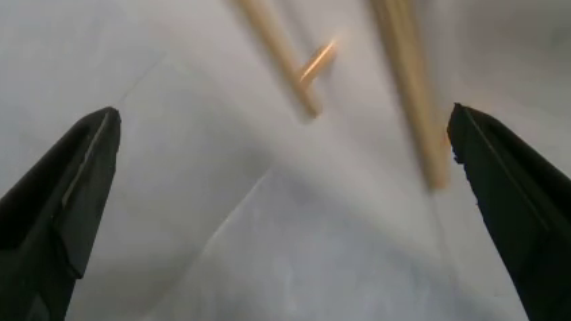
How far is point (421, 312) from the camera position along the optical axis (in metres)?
0.73

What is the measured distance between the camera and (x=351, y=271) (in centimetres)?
79.6

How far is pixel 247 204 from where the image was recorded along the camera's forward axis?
3.066 ft

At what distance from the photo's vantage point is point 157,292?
2.964ft

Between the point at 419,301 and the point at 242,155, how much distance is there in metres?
0.40

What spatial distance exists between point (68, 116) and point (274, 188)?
0.45m

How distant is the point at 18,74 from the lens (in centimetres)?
51.3

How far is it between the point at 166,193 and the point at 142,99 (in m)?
0.20

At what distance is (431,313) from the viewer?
0.72m

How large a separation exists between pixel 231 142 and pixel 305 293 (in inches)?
12.01

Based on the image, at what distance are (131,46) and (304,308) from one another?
0.53 m

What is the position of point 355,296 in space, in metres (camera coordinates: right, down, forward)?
(0.118, 0.229, 0.780)

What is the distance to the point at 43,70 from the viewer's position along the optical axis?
1.742ft

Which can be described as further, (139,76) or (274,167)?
(274,167)

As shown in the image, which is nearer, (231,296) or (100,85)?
(100,85)

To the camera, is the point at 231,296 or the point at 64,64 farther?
the point at 231,296

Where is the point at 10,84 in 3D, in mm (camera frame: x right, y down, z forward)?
(-337, -93, 512)

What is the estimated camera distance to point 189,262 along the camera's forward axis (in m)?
0.92

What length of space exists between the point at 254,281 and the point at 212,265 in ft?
0.35

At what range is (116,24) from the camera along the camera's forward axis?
566 millimetres

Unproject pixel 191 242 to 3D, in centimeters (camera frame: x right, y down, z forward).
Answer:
(-19.1, 16.3, 89.3)
